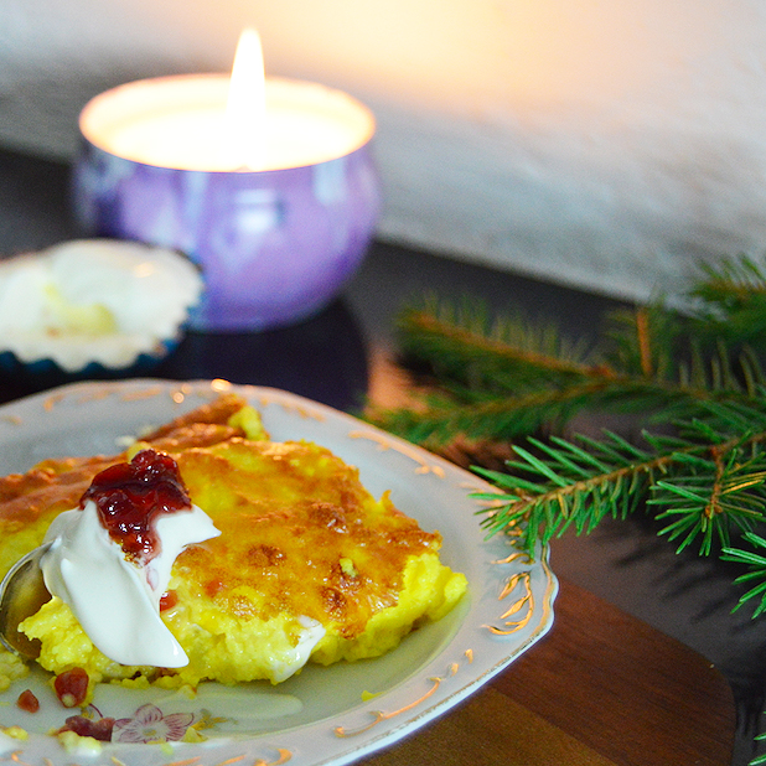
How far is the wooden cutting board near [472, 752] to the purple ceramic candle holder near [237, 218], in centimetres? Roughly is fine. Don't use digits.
twenty centimetres
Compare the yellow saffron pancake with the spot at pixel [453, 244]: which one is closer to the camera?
the yellow saffron pancake
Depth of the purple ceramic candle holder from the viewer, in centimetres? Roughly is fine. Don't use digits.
fifty centimetres
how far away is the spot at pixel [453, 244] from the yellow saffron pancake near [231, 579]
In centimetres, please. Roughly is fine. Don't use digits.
twenty-seven centimetres
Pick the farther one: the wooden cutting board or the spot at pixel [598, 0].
the spot at pixel [598, 0]
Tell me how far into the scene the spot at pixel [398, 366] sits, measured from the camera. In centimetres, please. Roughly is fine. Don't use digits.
fifty-one centimetres
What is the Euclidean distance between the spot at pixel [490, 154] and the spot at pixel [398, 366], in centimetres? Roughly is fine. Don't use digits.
nine centimetres
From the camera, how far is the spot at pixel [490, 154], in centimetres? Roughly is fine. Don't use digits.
fifty-six centimetres
